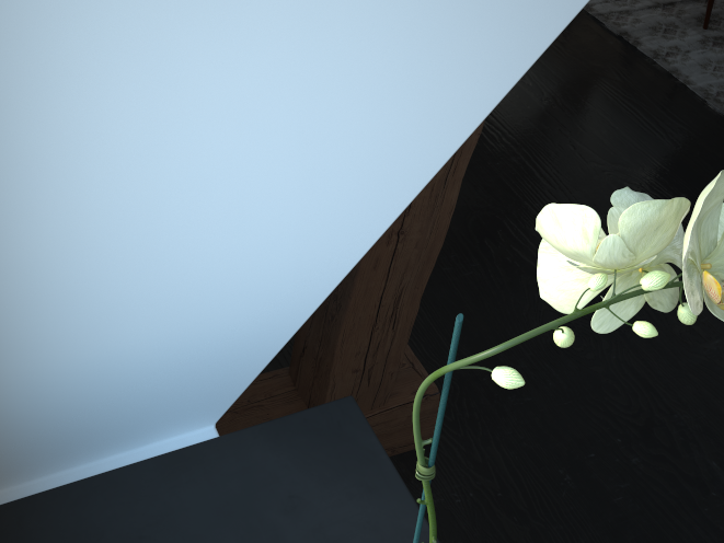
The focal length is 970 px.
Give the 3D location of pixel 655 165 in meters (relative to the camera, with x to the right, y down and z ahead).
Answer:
(0.83, -0.30, 2.78)

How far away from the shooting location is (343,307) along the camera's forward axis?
164cm

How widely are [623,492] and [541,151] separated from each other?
116cm

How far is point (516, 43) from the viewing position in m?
0.66

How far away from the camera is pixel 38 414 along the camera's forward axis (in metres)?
0.68

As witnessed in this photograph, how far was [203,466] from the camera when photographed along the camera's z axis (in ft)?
2.45

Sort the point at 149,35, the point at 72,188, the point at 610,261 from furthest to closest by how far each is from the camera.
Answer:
the point at 72,188, the point at 149,35, the point at 610,261

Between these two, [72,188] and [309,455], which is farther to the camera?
[309,455]

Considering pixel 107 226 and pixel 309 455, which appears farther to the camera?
pixel 309 455

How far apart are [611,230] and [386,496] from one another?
18.1 inches

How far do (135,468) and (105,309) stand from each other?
0.15m

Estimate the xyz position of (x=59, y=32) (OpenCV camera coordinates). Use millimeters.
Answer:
(-161, -127, 510)

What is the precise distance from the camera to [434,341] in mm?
2201

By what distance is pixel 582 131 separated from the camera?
2889mm

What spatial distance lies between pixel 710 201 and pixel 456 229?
222 cm

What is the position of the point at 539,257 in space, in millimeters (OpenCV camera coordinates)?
(61, -5, 336)

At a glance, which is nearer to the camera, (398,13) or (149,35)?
(149,35)

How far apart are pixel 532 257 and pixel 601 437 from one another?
565 millimetres

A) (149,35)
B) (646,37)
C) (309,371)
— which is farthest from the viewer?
(646,37)

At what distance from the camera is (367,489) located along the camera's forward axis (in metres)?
0.74

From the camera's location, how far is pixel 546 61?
3187 mm

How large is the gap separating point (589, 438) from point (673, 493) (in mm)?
190

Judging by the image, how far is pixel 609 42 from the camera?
10.9ft
